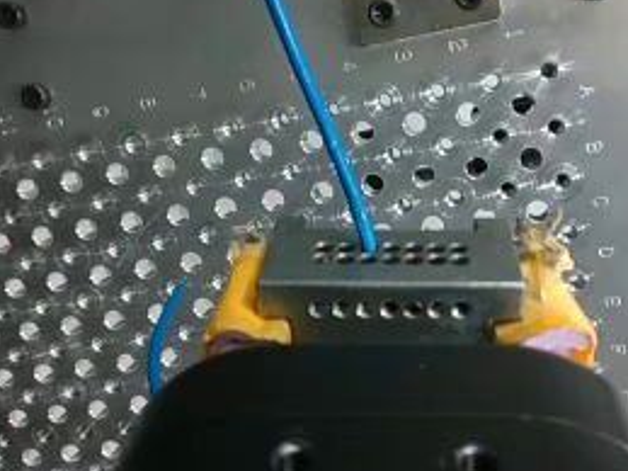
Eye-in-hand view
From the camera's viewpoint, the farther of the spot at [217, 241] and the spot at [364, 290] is the spot at [217, 241].
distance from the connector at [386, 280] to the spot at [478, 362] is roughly 3cm
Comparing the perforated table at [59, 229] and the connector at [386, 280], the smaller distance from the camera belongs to the connector.
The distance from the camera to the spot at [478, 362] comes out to 9cm.
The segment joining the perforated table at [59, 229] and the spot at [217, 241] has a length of 7cm.
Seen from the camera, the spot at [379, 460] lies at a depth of 7cm.
